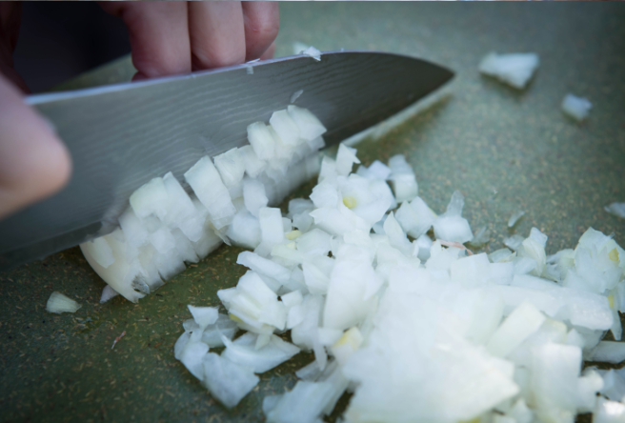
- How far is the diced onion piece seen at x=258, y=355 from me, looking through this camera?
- roughly 10.4 centimetres
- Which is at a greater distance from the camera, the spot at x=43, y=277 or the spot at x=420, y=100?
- the spot at x=420, y=100
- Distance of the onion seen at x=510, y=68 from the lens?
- roughly 16.4 centimetres
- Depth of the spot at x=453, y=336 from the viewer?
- roughly 9.5 centimetres
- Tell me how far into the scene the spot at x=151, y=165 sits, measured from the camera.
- roughly 10.6 centimetres
